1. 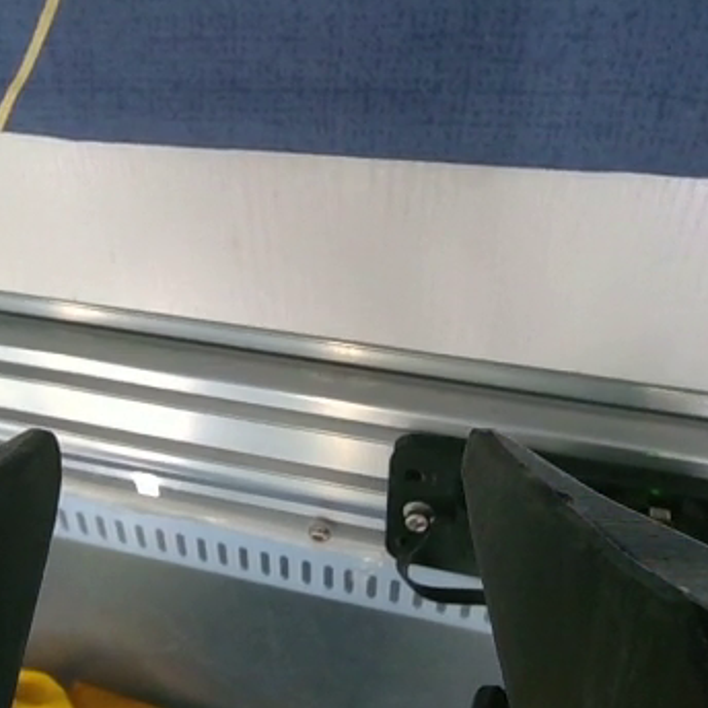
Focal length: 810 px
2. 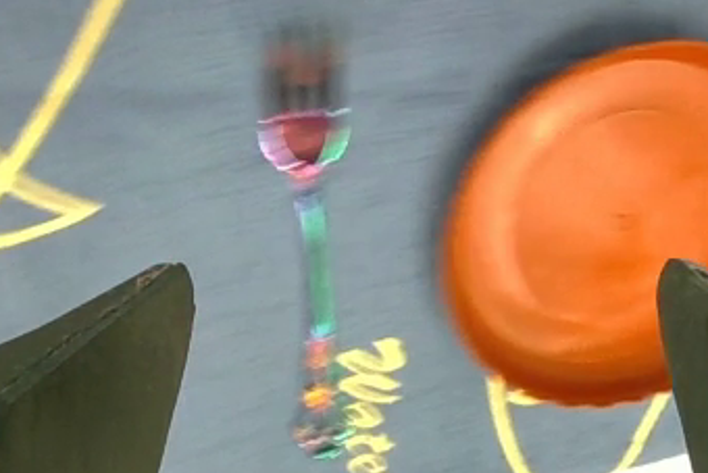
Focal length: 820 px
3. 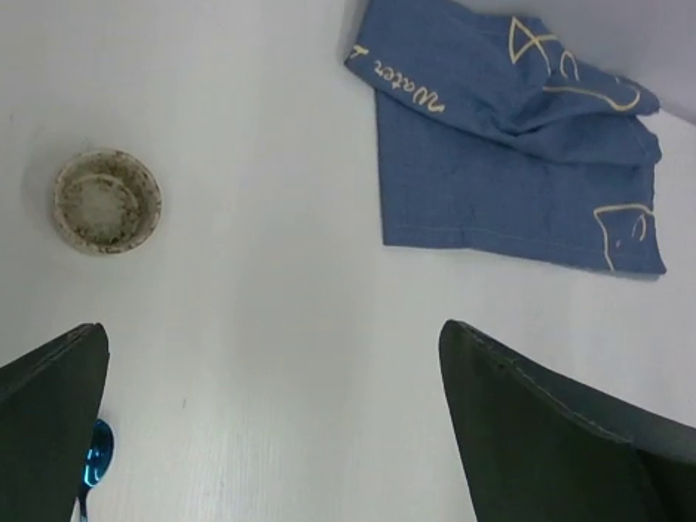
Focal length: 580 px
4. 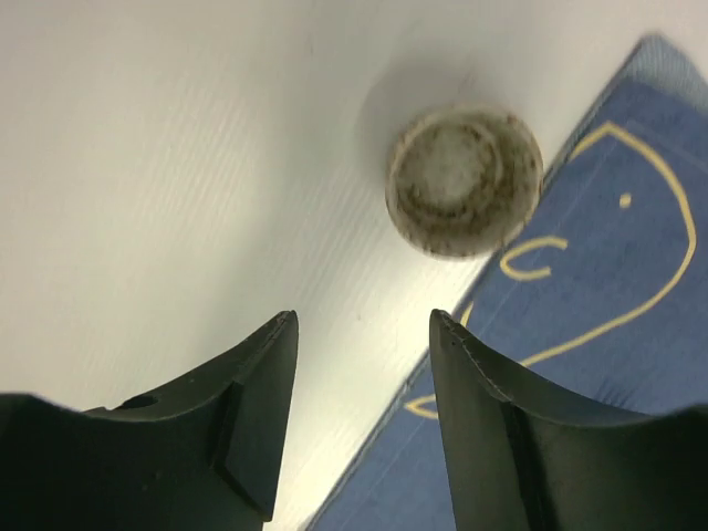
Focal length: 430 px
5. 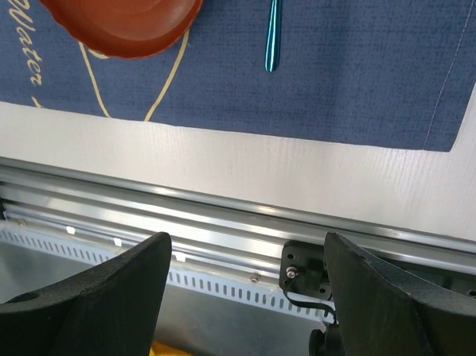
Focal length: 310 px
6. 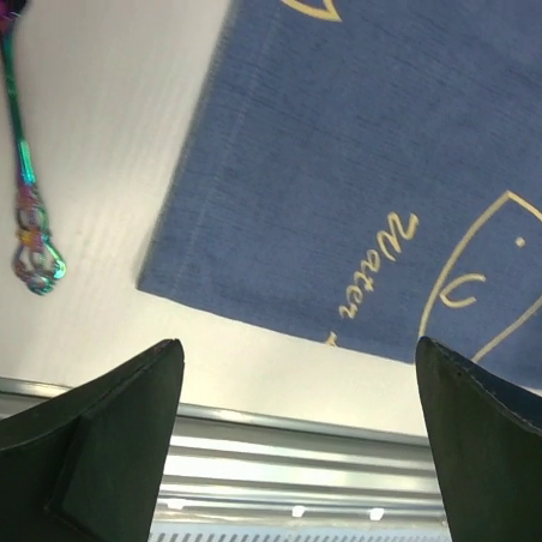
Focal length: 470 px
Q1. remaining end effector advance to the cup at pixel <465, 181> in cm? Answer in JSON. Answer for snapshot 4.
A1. {"answer_cm": 9.9}

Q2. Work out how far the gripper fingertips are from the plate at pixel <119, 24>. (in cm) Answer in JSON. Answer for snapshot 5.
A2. {"answer_cm": 23.2}

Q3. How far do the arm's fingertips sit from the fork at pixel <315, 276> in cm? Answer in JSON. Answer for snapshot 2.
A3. {"answer_cm": 18.8}

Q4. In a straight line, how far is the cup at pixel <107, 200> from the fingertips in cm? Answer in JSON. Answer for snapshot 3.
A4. {"answer_cm": 30.0}

